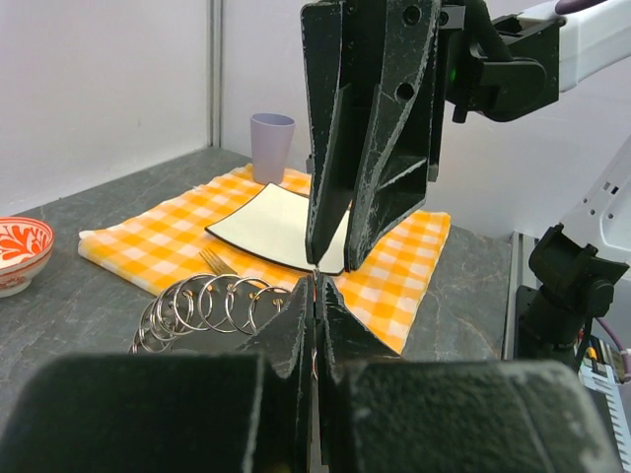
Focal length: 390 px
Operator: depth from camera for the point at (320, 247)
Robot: Around 17.3 cm.
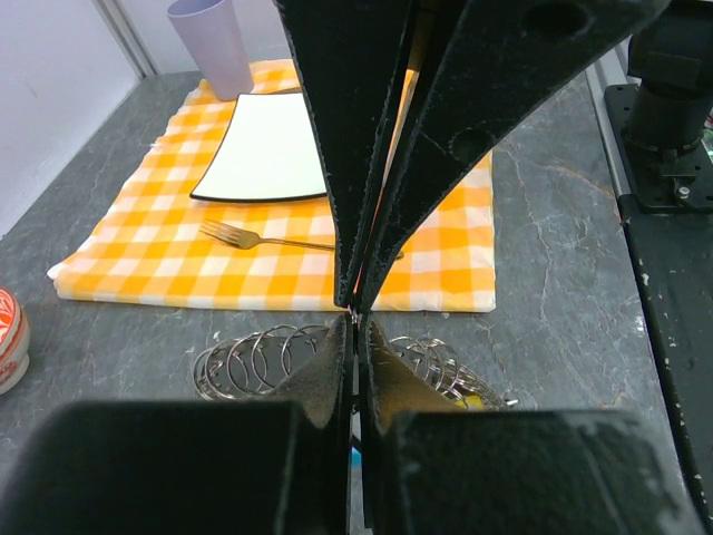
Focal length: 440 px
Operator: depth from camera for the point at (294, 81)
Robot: Around 64.3 cm.
